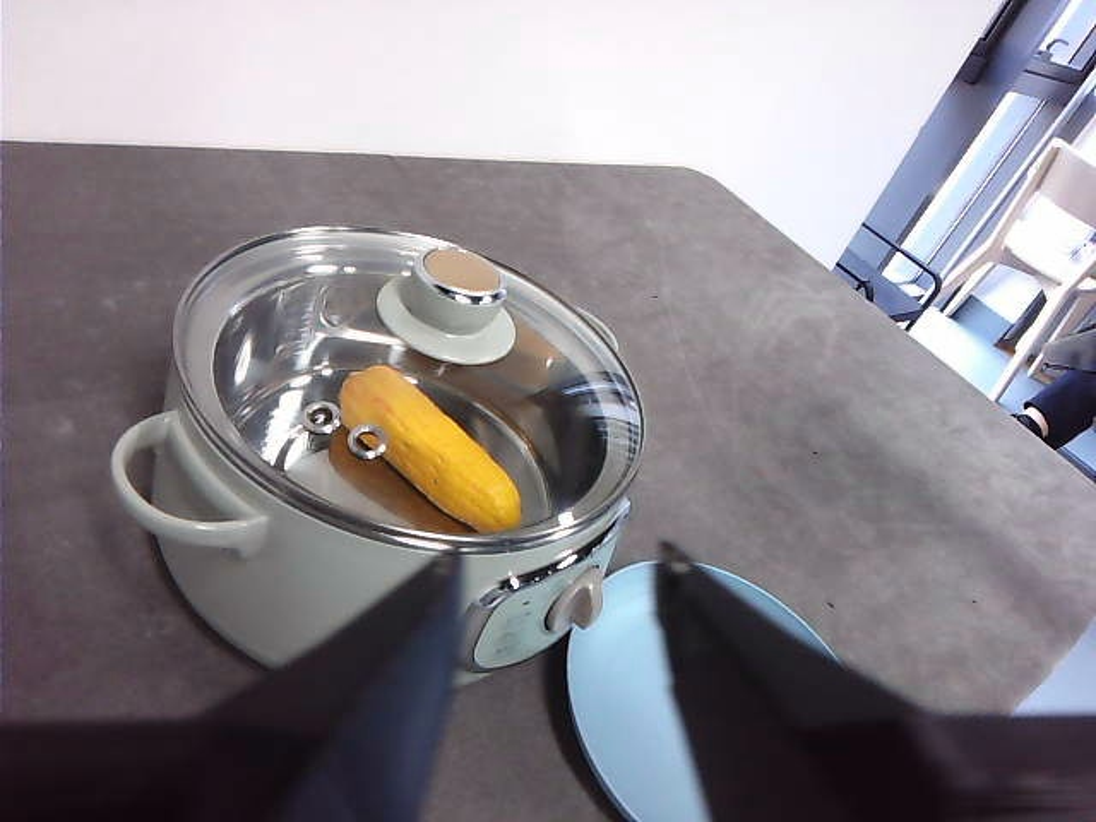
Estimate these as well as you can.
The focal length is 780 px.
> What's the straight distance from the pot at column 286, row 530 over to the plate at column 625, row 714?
228 millimeters
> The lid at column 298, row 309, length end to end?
234 millimeters
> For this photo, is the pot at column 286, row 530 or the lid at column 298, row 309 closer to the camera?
the pot
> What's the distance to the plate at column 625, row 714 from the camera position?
439 millimeters
